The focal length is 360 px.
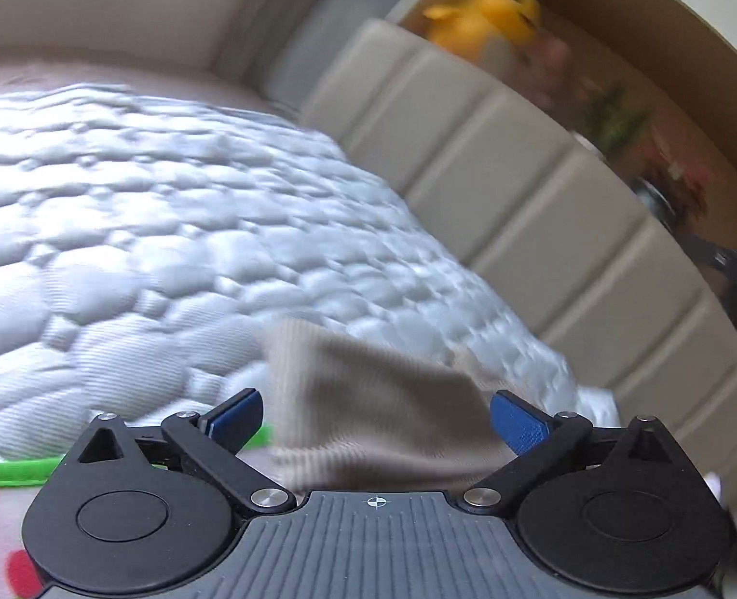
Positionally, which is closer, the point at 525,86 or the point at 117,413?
the point at 117,413

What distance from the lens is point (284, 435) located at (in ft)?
0.59

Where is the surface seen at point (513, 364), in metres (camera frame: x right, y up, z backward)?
(0.203, -0.091, -0.472)

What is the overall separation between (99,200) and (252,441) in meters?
0.24

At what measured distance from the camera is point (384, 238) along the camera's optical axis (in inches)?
20.41

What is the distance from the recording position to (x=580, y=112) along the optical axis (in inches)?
33.88

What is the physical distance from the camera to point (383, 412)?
0.23m

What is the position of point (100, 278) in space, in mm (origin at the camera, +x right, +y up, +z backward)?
(-184, 15, -198)

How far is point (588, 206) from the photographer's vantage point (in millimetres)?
536

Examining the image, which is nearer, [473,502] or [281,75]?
[473,502]

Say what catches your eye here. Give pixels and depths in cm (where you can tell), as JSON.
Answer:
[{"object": "tan striped sweater", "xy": [374, 412], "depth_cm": 22.4}, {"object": "colourful play mat", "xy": [17, 469]}]

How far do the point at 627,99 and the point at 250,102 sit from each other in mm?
1215

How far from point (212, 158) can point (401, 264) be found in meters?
0.29

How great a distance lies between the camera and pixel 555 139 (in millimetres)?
544

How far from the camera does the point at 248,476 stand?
67mm

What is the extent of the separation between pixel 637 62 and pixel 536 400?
1198mm

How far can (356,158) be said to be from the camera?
0.73 metres

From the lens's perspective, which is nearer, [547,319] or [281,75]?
[547,319]
